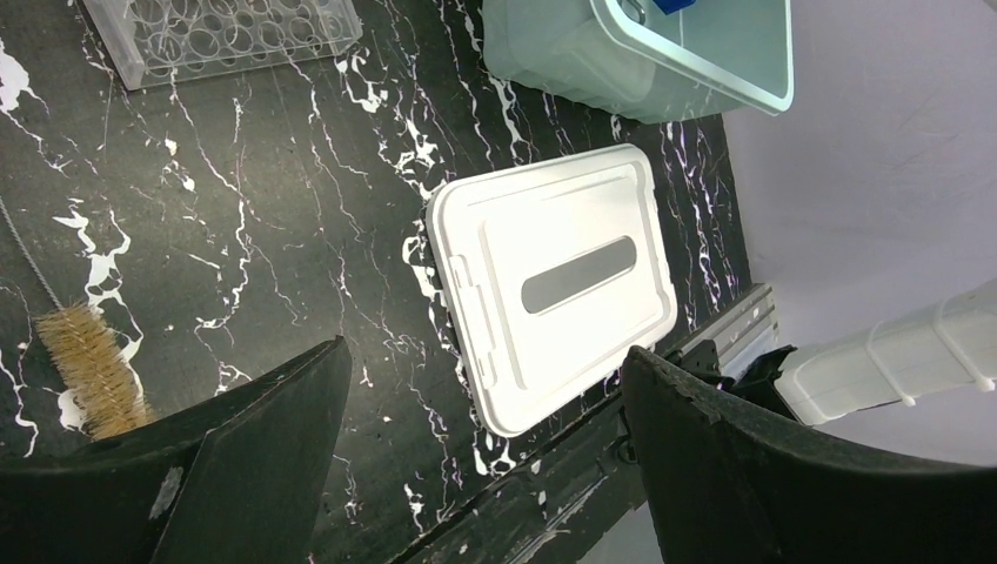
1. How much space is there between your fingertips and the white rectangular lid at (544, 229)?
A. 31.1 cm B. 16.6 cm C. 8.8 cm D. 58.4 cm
A. 31.1 cm
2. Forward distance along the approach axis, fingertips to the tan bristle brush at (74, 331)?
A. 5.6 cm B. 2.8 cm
A. 5.6 cm
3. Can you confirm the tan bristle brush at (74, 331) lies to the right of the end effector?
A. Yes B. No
B. No
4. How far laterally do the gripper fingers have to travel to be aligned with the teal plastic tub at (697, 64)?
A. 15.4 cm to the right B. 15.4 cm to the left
A. 15.4 cm to the right
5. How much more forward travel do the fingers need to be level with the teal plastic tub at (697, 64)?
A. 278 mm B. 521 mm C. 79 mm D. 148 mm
A. 278 mm
